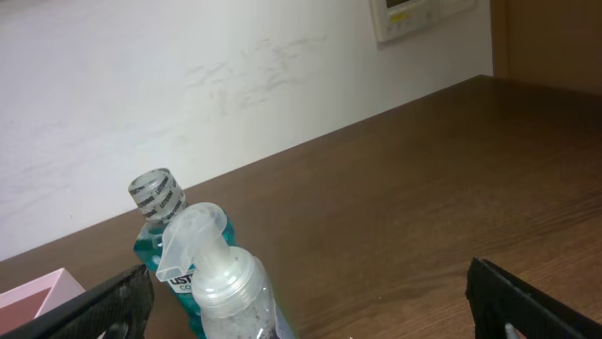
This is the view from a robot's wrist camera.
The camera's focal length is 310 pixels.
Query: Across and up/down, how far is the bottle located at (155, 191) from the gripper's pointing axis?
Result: left 10.1 centimetres; down 3.3 centimetres
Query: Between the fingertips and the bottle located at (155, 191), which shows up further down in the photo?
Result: the fingertips
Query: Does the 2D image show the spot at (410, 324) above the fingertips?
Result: no
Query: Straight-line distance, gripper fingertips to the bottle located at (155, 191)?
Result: approx 15.7 centimetres
